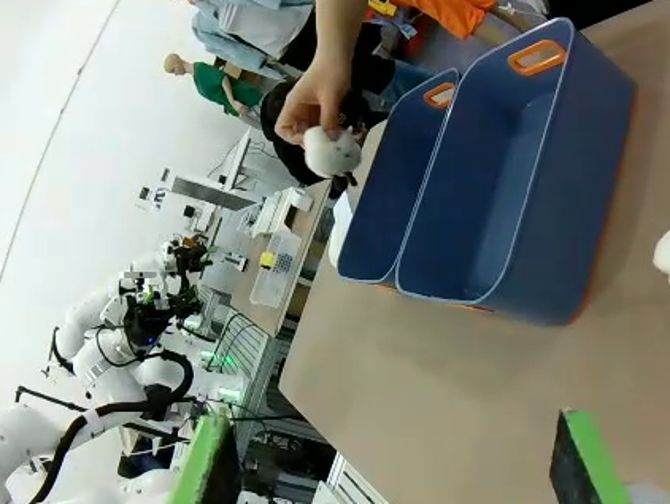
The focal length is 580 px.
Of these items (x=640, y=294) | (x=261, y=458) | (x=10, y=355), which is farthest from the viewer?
(x=10, y=355)

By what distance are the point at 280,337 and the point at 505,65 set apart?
1536 millimetres

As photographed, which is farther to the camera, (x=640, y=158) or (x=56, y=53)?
(x=56, y=53)

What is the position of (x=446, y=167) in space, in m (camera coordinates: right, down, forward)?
(0.121, -0.092, 0.615)

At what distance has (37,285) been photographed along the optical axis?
14.656ft

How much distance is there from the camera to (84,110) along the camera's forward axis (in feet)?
15.052

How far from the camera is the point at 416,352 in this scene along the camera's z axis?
2.262ft

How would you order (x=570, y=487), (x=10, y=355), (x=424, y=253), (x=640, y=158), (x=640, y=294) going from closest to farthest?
(x=570, y=487) < (x=640, y=294) < (x=640, y=158) < (x=424, y=253) < (x=10, y=355)

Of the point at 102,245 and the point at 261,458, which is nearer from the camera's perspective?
the point at 261,458

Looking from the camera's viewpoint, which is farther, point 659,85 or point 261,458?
point 261,458

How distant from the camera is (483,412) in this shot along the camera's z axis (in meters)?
0.525

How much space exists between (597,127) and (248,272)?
219.6 cm

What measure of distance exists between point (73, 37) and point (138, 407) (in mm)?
4555

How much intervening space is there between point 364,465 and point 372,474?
2.6 cm

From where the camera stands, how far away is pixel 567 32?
0.483 meters

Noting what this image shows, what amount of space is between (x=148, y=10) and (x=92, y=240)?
83.37 inches

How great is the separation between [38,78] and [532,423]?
5.130 metres

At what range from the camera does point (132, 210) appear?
4.725m

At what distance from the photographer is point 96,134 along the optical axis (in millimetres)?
4630

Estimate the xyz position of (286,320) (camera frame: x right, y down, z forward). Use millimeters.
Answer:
(-168, 234, 1969)

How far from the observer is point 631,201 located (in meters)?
0.441

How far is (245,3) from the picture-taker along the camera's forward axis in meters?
2.596

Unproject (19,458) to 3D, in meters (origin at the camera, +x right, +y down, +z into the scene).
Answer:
(-0.565, 0.357, 0.868)
